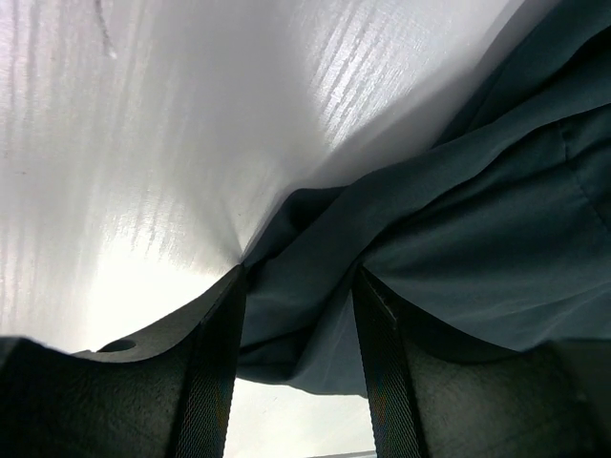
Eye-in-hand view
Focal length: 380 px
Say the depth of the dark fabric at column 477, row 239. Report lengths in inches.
around 6.1 inches
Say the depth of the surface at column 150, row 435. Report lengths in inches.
around 2.5 inches
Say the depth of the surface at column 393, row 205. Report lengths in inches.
around 5.3 inches
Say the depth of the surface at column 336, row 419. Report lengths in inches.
around 12.2 inches
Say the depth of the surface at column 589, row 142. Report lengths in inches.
around 5.5 inches
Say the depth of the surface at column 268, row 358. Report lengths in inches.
around 7.2 inches
